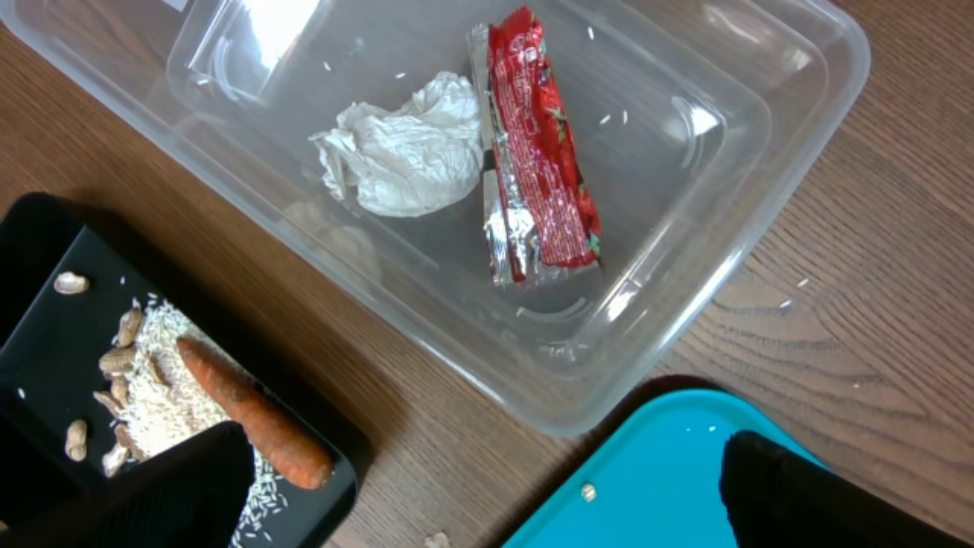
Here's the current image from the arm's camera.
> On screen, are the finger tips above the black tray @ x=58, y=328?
no
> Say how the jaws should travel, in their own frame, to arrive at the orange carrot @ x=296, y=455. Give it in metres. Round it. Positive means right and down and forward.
-0.11, 0.15, 0.14
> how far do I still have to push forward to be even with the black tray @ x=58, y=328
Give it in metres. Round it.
0.21
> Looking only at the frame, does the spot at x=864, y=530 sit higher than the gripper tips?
no
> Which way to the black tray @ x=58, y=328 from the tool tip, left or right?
left
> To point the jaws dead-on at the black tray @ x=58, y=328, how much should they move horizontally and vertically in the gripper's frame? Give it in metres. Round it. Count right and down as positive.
-0.29, 0.11
